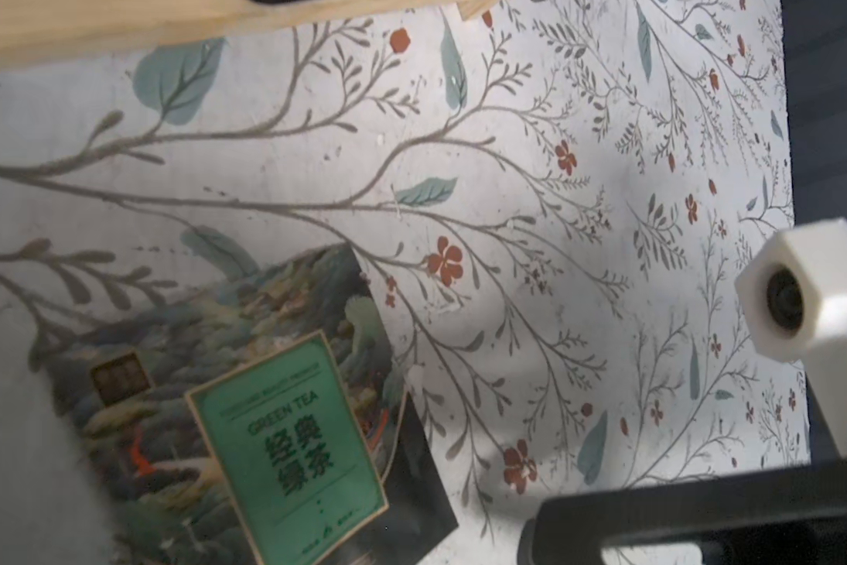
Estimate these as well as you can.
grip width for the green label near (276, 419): 4 centimetres.
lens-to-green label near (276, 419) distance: 13 centimetres.
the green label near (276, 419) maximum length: 5 centimetres.
